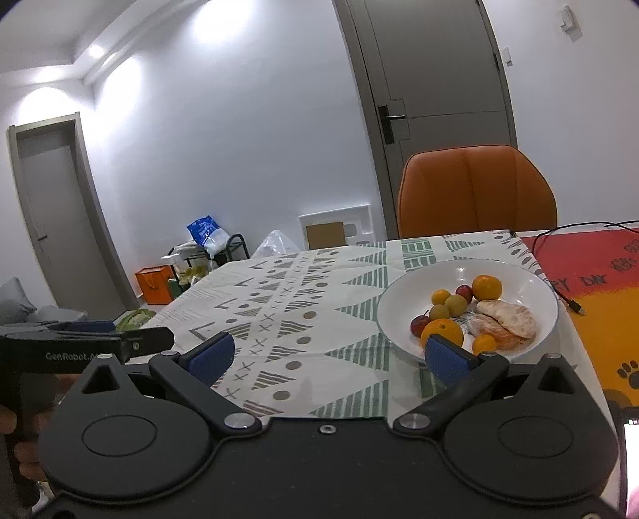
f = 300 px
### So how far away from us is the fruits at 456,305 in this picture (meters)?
The depth is 0.314 meters.

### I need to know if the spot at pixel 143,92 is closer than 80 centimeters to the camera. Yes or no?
no

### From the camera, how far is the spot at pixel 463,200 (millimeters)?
That's 765 millimeters.

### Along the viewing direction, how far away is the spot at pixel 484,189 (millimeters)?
750 millimeters from the camera.

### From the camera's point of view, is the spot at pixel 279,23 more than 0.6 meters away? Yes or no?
yes

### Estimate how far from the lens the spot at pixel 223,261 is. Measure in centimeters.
Looks like 203.7 centimeters.

